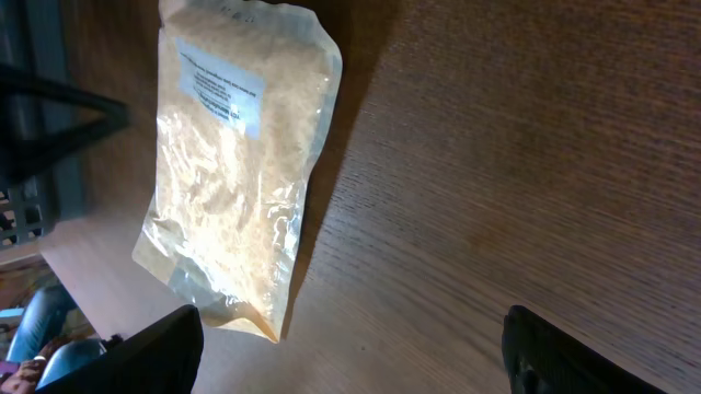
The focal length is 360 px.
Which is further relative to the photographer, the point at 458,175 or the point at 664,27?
the point at 458,175

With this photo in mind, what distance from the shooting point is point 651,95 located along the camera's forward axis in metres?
0.10

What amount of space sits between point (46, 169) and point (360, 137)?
19.4 centimetres

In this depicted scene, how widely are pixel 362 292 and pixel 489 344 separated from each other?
2.65 inches

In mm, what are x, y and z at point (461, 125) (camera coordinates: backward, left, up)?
(-141, -45, 28)

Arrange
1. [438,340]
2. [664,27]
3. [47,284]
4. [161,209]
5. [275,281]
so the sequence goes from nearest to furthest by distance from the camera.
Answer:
[664,27], [438,340], [275,281], [161,209], [47,284]

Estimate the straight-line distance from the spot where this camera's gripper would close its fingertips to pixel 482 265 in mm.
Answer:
78

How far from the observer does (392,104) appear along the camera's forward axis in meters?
0.16

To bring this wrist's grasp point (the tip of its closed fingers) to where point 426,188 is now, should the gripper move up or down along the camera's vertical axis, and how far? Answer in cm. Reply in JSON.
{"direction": "up", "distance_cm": 3.8}

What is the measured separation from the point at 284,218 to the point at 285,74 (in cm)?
7.8

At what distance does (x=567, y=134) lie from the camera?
0.12 meters

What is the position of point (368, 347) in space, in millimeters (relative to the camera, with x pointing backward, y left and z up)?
(-198, -12, -85)

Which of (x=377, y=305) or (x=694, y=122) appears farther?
(x=377, y=305)

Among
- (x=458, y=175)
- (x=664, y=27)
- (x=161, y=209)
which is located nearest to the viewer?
(x=664, y=27)

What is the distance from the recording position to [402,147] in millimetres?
159

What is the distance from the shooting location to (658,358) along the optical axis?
0.12 meters

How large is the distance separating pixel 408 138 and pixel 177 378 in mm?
120

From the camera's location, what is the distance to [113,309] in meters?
0.48

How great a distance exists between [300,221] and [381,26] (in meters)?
0.11

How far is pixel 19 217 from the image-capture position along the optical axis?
40.5cm

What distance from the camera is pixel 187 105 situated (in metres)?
0.22

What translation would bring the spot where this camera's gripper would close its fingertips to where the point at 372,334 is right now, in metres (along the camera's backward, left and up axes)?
(-0.099, -0.014, -0.041)

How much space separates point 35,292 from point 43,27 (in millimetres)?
1991

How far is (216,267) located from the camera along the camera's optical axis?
263 millimetres

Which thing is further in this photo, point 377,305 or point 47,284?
point 47,284

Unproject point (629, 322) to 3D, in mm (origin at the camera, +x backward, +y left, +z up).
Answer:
(-120, -96, -43)

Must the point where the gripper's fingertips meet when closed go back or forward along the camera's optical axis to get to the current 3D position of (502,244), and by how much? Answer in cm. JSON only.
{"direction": "forward", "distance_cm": 4.6}
